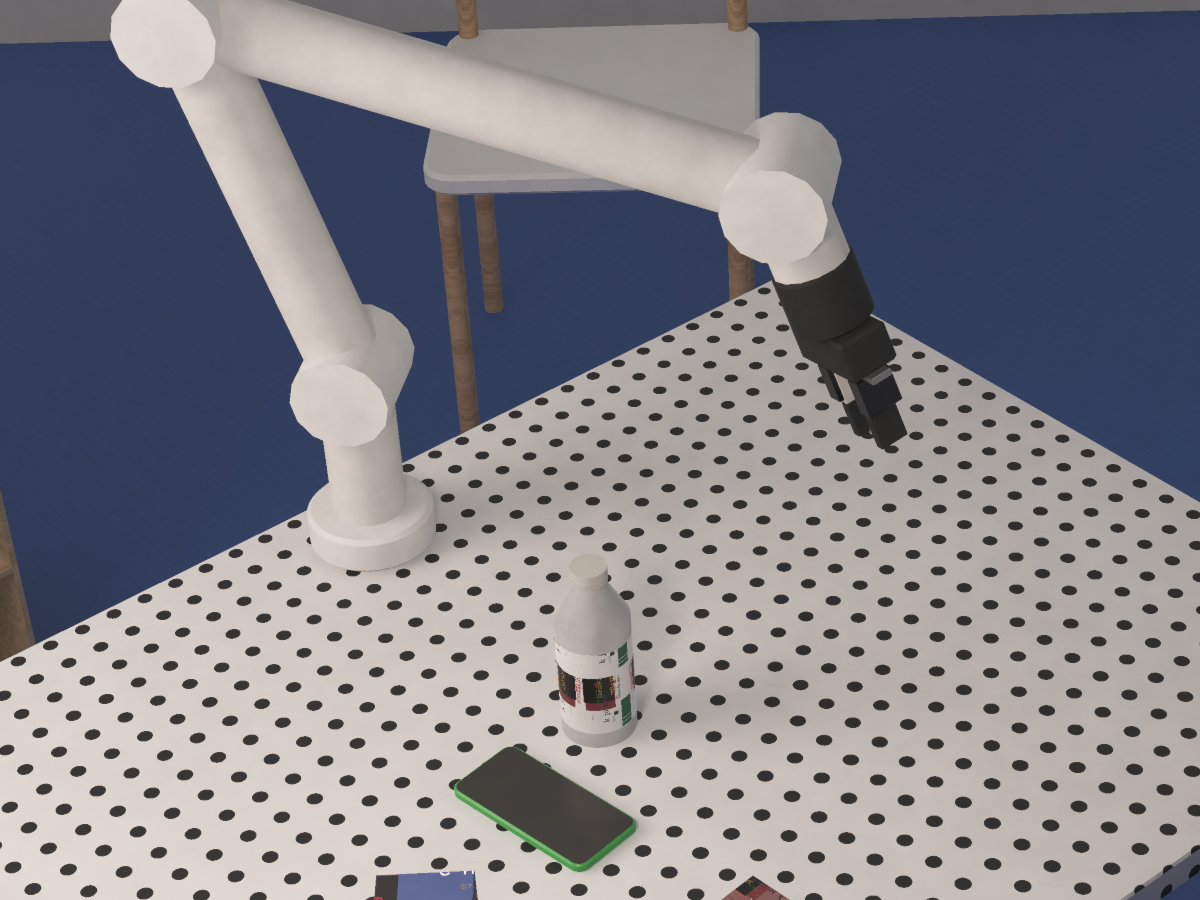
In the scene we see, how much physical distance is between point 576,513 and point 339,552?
218 millimetres

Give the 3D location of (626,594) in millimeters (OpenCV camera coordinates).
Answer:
(23, 124, 2351)

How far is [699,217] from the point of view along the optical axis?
4312 millimetres

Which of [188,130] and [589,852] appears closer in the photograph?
[589,852]

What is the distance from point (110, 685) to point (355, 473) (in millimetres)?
276

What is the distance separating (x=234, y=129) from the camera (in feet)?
7.149

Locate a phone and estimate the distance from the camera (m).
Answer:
(545, 808), 2.129 m

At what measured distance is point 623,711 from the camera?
2182mm

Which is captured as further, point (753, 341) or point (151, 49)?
point (753, 341)

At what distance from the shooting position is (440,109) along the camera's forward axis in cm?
213.6

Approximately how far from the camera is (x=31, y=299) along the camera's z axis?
4.224 metres

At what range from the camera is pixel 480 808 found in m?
2.135

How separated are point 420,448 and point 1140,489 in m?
1.593

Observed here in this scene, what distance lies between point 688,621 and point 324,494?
0.357 m

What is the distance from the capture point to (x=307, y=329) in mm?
2279

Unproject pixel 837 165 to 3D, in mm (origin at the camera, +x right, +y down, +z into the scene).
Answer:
(190, -227, 2179)

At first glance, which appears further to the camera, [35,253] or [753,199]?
[35,253]

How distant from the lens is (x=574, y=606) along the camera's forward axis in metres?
2.129
